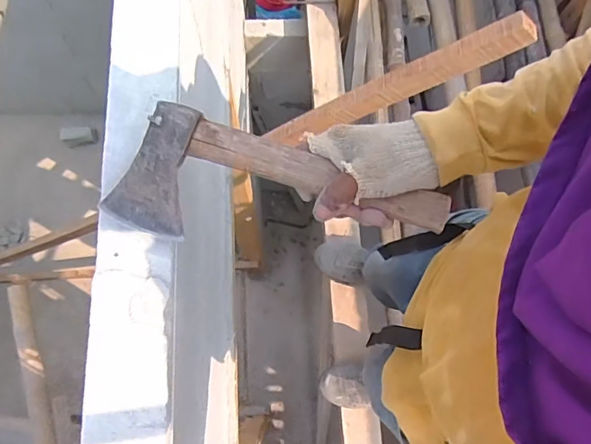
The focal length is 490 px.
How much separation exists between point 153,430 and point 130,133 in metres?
0.291

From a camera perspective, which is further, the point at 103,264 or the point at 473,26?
the point at 473,26

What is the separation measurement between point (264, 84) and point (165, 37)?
1.409m

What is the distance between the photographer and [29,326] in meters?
1.348

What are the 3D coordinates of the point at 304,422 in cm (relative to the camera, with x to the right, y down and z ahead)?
(5.0, 108.0, 263.2)

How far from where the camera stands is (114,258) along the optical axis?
0.475m

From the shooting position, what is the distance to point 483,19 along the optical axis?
171.4 cm

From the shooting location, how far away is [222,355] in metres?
0.862

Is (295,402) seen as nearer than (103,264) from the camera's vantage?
No

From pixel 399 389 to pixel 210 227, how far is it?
488 millimetres

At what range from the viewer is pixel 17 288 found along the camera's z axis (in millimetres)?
1357

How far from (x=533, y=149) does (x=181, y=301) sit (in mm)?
643

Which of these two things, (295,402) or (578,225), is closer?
(578,225)

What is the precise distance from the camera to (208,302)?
0.887 m

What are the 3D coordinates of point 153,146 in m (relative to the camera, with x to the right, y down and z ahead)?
(-0.132, -0.070, 0.453)

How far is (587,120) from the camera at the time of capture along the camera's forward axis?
316 millimetres

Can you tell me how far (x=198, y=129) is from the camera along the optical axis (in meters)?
0.450

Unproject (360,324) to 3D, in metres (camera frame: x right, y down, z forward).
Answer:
(0.174, 0.272, 1.297)

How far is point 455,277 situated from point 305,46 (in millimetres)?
1451

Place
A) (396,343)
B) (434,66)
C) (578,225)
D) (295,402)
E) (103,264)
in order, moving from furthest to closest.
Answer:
(295,402), (434,66), (396,343), (103,264), (578,225)

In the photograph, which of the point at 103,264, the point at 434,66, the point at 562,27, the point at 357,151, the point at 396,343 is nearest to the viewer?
the point at 357,151

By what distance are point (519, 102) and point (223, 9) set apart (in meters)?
1.203

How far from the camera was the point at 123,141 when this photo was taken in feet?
1.671
